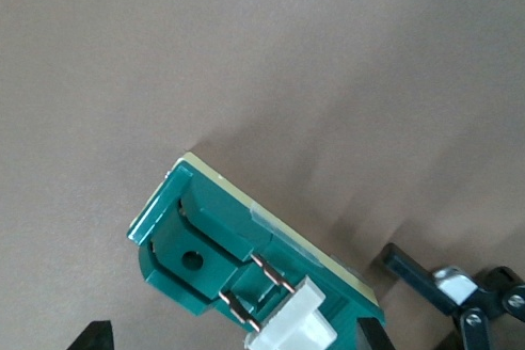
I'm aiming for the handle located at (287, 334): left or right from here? Going by the photo, right.
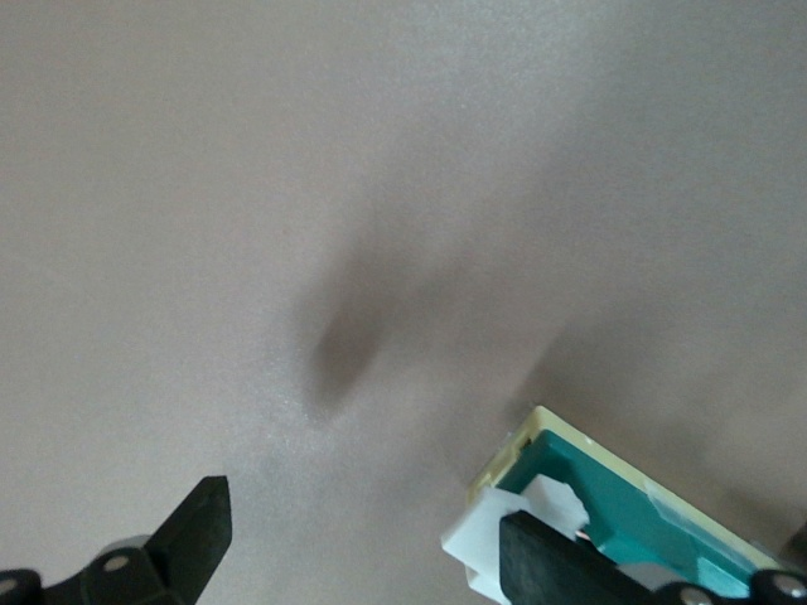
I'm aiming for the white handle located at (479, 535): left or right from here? Going by the photo, right.
